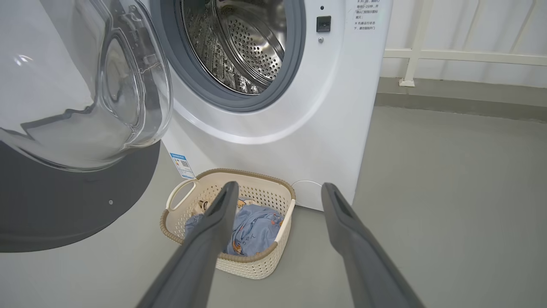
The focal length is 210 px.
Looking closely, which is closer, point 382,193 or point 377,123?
point 382,193

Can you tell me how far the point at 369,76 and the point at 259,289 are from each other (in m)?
0.461

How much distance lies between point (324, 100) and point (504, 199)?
61.3cm

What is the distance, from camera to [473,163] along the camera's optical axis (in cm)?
67.4

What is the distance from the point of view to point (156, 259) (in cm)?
52.8

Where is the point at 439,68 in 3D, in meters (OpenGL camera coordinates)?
(0.792, 0.402, -0.968)

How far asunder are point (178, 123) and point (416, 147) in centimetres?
81.5

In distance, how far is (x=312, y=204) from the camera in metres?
0.560

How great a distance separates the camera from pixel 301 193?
1.808 feet

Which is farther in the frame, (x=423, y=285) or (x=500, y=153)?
(x=500, y=153)

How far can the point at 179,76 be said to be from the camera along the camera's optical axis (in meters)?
0.486

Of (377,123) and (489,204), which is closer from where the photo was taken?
(489,204)

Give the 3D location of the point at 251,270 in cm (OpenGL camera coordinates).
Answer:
(-3.8, -22.2, -40.0)

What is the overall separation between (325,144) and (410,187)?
1.243 ft

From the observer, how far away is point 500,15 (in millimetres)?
743

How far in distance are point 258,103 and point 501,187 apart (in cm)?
74.1

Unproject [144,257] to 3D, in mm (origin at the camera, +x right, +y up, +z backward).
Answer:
(-329, -269, -536)

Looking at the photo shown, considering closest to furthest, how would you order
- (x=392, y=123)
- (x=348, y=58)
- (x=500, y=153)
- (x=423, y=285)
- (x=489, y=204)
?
(x=348, y=58), (x=423, y=285), (x=489, y=204), (x=500, y=153), (x=392, y=123)

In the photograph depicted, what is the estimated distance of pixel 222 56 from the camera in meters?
0.552

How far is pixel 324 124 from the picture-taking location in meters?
0.404

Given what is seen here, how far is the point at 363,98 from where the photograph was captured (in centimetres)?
34.6

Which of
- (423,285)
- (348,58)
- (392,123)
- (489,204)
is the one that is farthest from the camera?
(392,123)

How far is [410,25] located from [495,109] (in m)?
0.511
